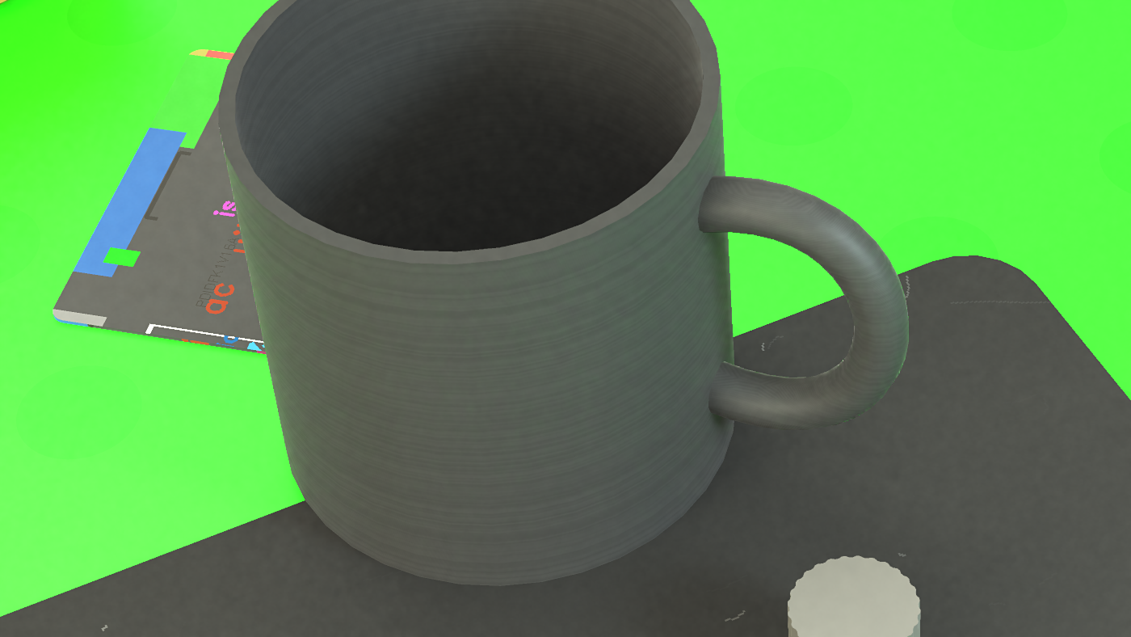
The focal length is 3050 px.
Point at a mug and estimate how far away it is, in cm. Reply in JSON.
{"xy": [530, 344], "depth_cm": 52.6}
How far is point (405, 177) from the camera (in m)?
0.608
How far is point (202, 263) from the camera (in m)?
0.637
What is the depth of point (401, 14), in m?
0.580
